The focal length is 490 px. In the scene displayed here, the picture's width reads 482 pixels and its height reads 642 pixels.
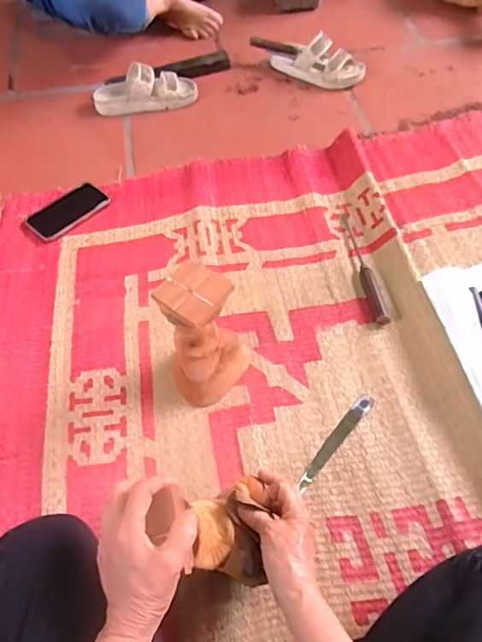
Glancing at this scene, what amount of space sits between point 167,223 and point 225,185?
13.9 centimetres

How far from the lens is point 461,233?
2.813 feet

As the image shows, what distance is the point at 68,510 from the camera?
628 millimetres

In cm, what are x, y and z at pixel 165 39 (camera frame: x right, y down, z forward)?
(-19.1, -71.2, 123.9)

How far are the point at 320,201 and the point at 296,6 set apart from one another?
2.176 feet

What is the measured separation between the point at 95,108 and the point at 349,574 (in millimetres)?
1017

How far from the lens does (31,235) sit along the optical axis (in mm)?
879

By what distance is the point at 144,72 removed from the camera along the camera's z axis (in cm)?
104.1

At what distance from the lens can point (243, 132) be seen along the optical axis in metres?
1.05

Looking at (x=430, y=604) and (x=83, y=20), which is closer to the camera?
(x=430, y=604)

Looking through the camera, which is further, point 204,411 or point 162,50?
point 162,50

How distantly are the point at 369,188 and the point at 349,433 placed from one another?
455 millimetres

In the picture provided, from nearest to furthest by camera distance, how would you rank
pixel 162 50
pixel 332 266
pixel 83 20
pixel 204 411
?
pixel 204 411
pixel 332 266
pixel 83 20
pixel 162 50

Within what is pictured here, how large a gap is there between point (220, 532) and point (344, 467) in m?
0.20

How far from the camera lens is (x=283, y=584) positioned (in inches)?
18.76

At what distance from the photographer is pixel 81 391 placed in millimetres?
713

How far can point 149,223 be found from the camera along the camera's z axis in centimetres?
90.6

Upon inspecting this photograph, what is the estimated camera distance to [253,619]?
56.4cm

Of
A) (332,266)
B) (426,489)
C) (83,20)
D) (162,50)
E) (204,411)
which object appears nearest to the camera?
(426,489)

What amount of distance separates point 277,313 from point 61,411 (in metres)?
0.36

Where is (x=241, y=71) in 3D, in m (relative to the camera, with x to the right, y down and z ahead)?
(0.001, -0.586, 1.149)

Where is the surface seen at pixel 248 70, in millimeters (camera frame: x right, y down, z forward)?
(17, -588, 1149)

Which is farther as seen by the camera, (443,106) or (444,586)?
(443,106)
